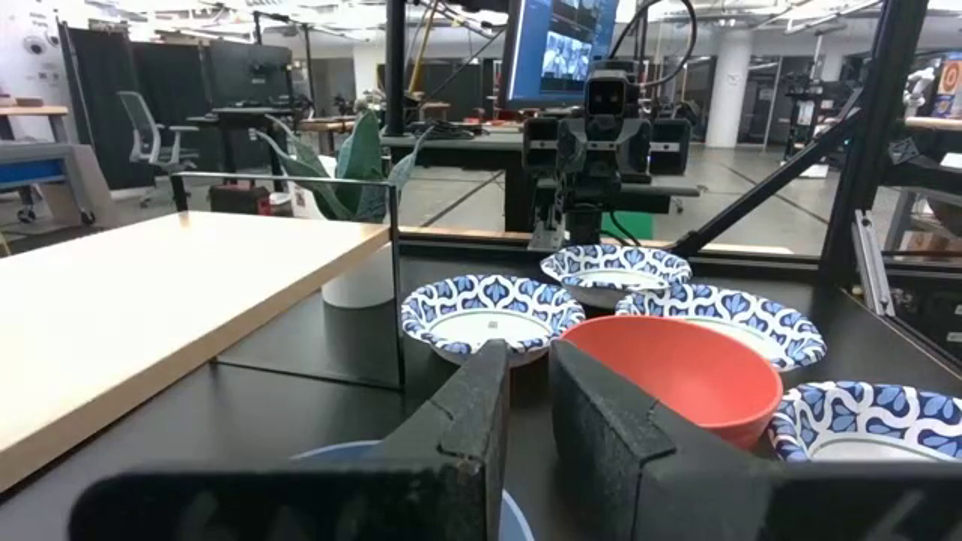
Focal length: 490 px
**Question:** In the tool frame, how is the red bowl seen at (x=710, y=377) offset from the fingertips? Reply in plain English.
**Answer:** The hand-frame displacement from the fingertips to the red bowl seen at (x=710, y=377) is 16.3 cm right, 14.7 cm down and 22.9 cm forward.

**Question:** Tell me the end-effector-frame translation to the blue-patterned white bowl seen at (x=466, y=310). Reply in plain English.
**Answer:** The TCP reaches the blue-patterned white bowl seen at (x=466, y=310) after a tool-frame translation of 3.2 cm left, 16.1 cm down and 39.0 cm forward.

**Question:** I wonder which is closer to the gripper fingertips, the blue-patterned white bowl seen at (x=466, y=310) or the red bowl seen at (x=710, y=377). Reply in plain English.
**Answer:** The hand is nearer to either the blue-patterned white bowl seen at (x=466, y=310) or the red bowl seen at (x=710, y=377), and that one is the red bowl.

